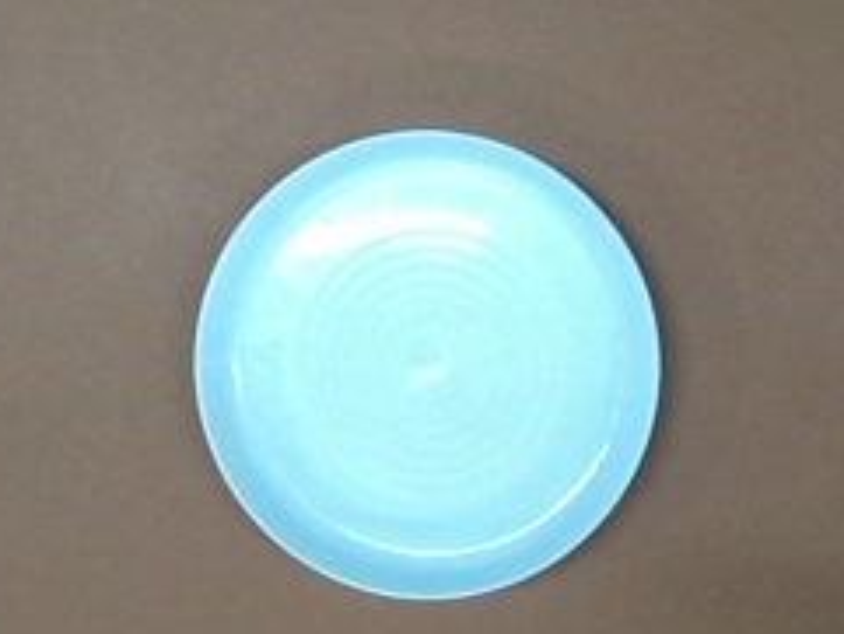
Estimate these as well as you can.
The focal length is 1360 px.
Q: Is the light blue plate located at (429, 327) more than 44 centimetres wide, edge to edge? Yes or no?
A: no
